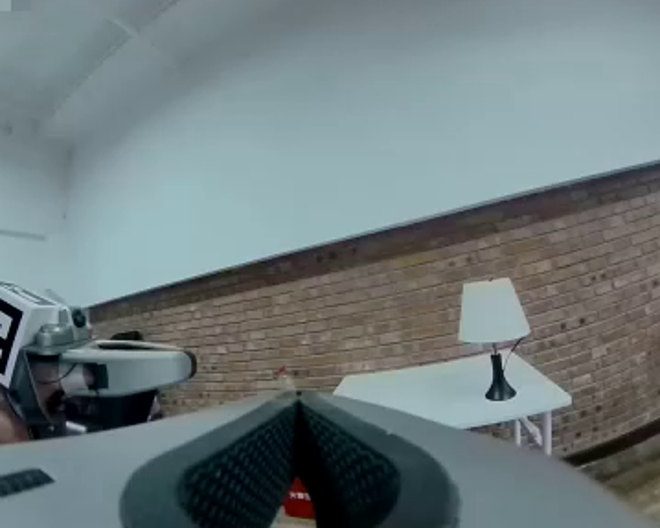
Relative to the camera, point (232, 32) sits at a depth of 5 ft.
Relative to the camera, point (324, 116) sits at a depth of 4 ft.
From where the picture was taken, point (188, 313) is about 6 ft away.
A string stretched from point (324, 116) to point (390, 105) would measure 1 ft.
As far as I can tell, point (455, 183) is 4 ft from the camera.
